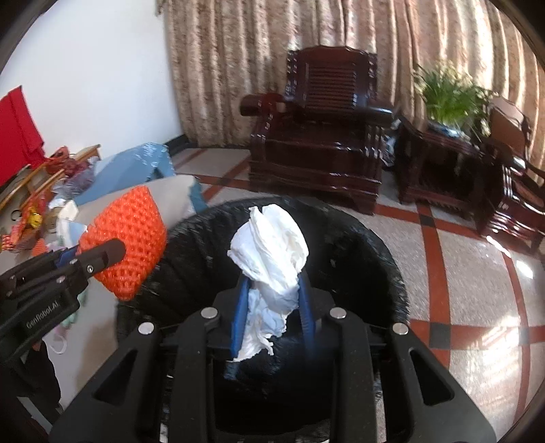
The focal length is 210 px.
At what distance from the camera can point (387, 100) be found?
1.237m

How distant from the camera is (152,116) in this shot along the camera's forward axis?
6.131 feet

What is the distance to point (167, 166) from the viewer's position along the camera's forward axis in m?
1.022

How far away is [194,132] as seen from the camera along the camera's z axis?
219.8 cm

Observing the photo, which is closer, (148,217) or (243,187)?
(148,217)

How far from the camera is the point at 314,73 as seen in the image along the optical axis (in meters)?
1.266

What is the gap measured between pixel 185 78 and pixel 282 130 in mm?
1597

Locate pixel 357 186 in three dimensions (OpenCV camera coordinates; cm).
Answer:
(44.1, -19.3, 101.8)

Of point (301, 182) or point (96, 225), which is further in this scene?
point (301, 182)

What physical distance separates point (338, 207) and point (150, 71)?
2422 millimetres

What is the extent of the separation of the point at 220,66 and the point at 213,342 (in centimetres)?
227.1

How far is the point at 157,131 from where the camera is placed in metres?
2.009

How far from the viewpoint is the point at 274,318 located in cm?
10.1

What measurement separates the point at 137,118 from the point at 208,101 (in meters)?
0.817

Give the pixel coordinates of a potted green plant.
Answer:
(450, 92)

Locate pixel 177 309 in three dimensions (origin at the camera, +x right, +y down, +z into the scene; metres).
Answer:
(-0.147, 0.133, 0.280)

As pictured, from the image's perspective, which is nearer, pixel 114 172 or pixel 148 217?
pixel 148 217

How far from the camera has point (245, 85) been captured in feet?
5.341
